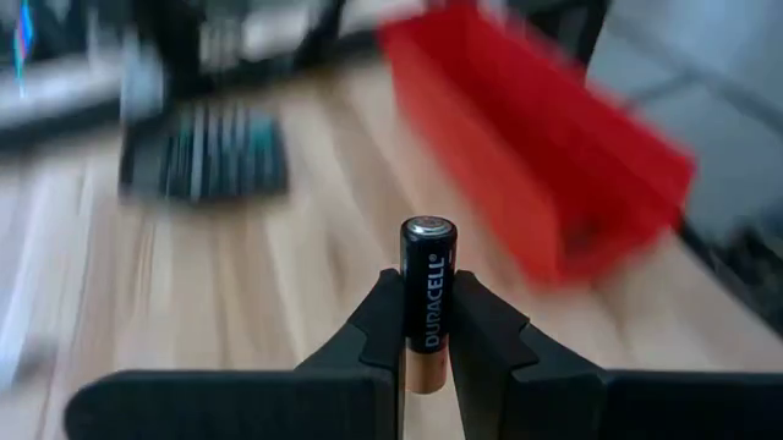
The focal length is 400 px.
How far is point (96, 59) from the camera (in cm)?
56.2
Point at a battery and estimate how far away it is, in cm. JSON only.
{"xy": [428, 232], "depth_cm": 8.7}
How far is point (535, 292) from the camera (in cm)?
31.0
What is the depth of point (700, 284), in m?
0.302
